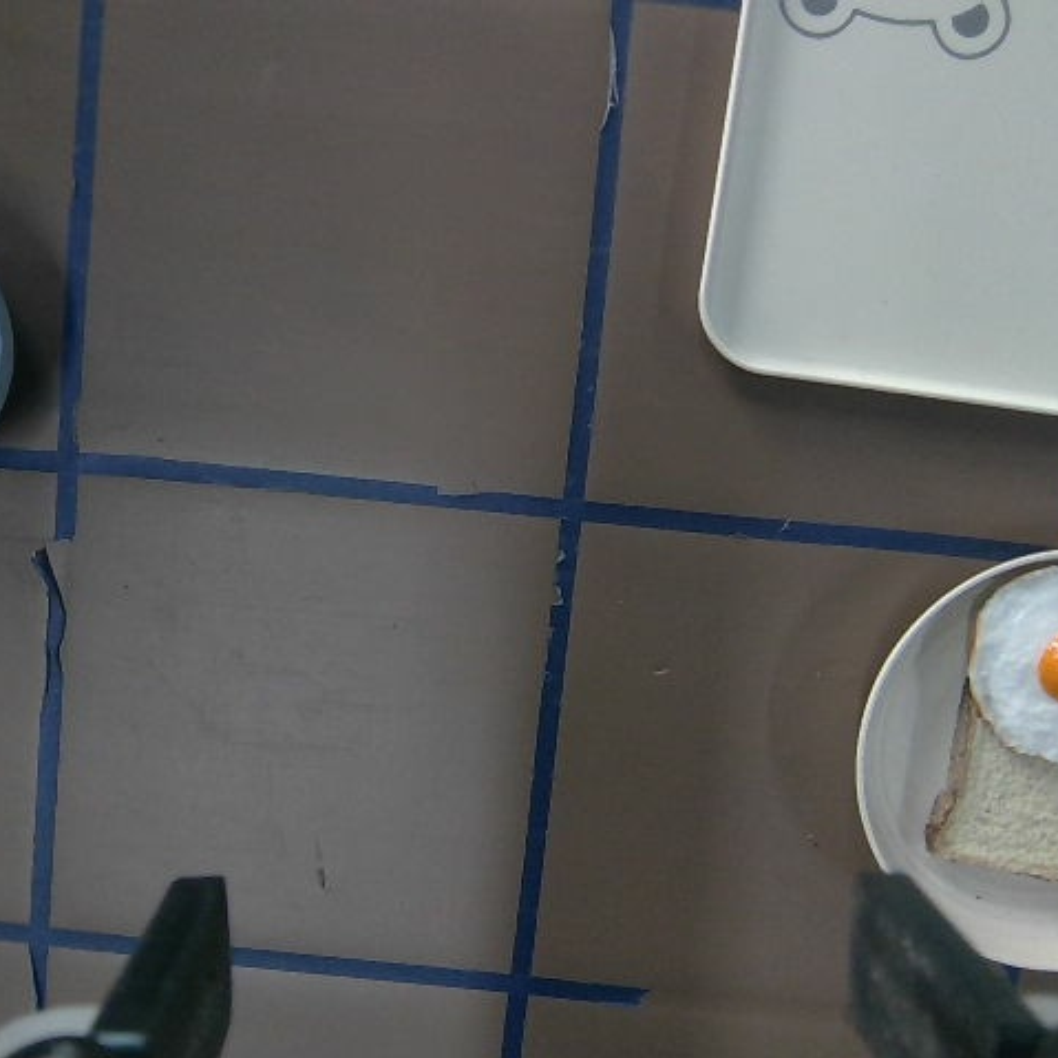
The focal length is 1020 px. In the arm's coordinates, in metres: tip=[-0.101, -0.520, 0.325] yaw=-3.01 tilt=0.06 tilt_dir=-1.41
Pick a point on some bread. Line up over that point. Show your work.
Bread: pixel (1012, 811)
Spot straight below the gripper: (485, 618)
Offset right in the picture ≈ 0.246 m
Offset up in the picture ≈ -0.095 m
Picture right, in the arm's axes = (cos(yaw), sin(yaw)) = (cos(-3.01), sin(-3.01)) = (-0.991, -0.131)
Picture up, in the arm's axes = (-sin(yaw), cos(yaw)) = (0.131, -0.991)
Move = offset right · picture right + offset up · picture up = 0.246 · (-0.991, -0.131) + (-0.095) · (0.131, -0.991) = (-0.256, 0.062) m
New position = tip + move = (-0.101, -0.520) + (-0.256, 0.062) = (-0.357, -0.458) m
Distance to move = √((-0.256)² + 0.062²) = 0.263 m
Lined up before moving (within 0.02 m)? 0.263 ≥ 0.02, so no
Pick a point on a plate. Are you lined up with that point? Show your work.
Plate: pixel (1023, 922)
Spot straight below the gripper: (485, 618)
Offset right in the picture ≈ 0.256 m
Offset up in the picture ≈ -0.153 m
Picture right, in the arm's axes = (cos(yaw), sin(yaw)) = (cos(-3.01), sin(-3.01)) = (-0.991, -0.131)
Picture up, in the arm's axes = (-sin(yaw), cos(yaw)) = (0.131, -0.991)
Move = offset right · picture right + offset up · picture up = 0.256 · (-0.991, -0.131) + (-0.153) · (0.131, -0.991) = (-0.274, 0.118) m
New position = tip + move = (-0.101, -0.520) + (-0.274, 0.118) = (-0.375, -0.402) m
Distance to move = √((-0.274)² + 0.118²) = 0.298 m
Lined up (within 0.02 m)? 0.298 ≥ 0.02, so no
